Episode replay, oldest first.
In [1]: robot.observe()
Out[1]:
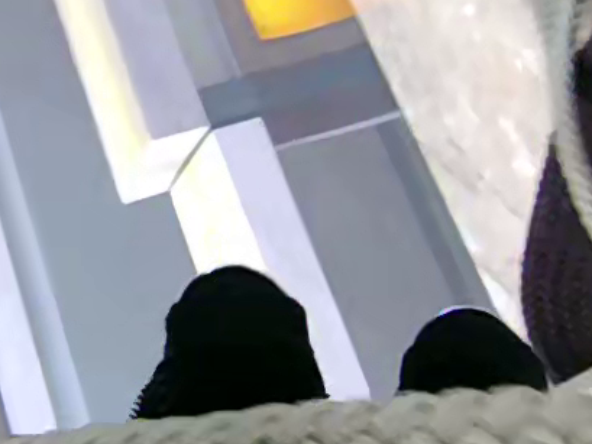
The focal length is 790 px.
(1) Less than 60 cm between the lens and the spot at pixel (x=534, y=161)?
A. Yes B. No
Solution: A. Yes
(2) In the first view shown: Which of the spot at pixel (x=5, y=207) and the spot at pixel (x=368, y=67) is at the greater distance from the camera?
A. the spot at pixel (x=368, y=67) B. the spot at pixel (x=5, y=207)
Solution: A. the spot at pixel (x=368, y=67)
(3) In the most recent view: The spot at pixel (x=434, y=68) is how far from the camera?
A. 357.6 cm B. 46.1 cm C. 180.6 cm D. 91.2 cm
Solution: B. 46.1 cm
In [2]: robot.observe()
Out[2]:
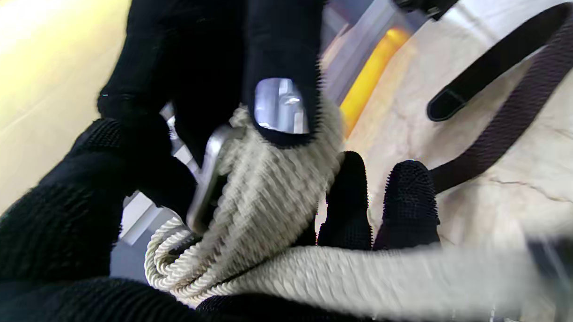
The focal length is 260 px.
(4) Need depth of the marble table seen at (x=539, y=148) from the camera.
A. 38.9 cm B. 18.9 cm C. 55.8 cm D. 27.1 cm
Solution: B. 18.9 cm
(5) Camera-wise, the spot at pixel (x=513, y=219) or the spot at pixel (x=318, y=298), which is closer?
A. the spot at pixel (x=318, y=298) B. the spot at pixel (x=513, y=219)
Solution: A. the spot at pixel (x=318, y=298)
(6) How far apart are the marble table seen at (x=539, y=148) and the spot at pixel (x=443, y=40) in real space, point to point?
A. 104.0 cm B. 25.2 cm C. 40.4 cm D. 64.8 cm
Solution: C. 40.4 cm
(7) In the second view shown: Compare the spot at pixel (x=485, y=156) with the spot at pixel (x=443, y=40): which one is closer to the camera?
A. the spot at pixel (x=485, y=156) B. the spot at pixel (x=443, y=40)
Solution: A. the spot at pixel (x=485, y=156)
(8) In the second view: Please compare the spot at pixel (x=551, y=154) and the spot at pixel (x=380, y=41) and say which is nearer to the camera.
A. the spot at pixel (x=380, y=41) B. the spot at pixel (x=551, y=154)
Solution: B. the spot at pixel (x=551, y=154)
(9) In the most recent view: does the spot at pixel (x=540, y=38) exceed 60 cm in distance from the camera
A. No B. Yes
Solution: A. No
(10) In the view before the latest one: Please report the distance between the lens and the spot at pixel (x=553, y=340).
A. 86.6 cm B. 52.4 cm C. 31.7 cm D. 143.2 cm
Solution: C. 31.7 cm
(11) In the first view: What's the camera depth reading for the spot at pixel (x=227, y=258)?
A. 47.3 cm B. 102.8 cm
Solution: A. 47.3 cm
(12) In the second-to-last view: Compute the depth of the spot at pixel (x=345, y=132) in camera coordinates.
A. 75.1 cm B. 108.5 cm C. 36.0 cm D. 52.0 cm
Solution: D. 52.0 cm
